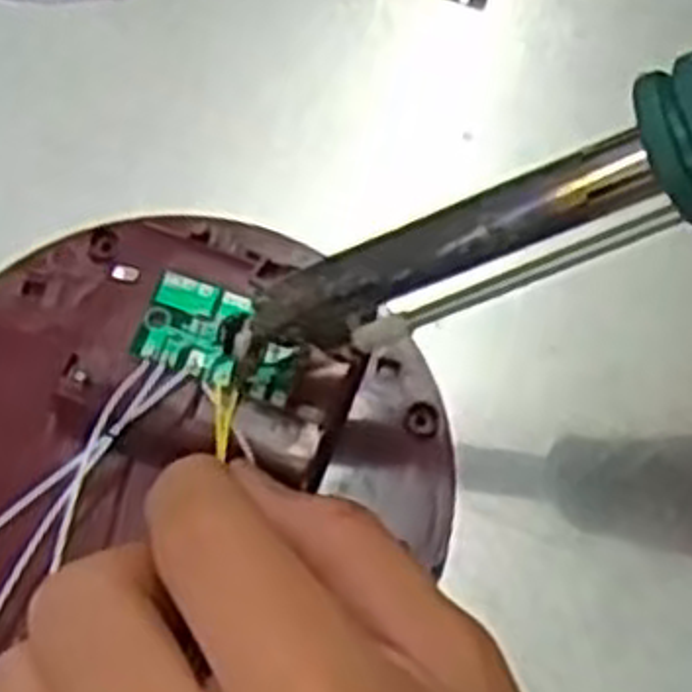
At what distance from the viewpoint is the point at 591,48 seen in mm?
348

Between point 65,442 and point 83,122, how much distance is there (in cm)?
8.8

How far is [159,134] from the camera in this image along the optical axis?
0.337 m

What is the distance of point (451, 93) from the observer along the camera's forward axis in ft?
1.135

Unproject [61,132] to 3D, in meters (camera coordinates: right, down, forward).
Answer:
(-0.071, -0.053, 0.337)

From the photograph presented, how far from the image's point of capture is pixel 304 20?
0.355 m

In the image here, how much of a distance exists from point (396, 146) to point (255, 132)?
0.117 feet

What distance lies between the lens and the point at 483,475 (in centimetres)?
40.9

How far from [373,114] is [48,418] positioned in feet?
0.375

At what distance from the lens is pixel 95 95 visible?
1.121 feet

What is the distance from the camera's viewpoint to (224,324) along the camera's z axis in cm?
29.5

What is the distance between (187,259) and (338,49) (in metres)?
0.083

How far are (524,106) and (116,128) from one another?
0.339ft

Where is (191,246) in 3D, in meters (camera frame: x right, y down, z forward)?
(-0.035, -0.023, 0.305)

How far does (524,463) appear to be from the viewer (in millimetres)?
410

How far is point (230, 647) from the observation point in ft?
0.704

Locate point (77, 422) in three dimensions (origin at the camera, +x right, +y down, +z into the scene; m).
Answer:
(-0.058, 0.016, 0.295)
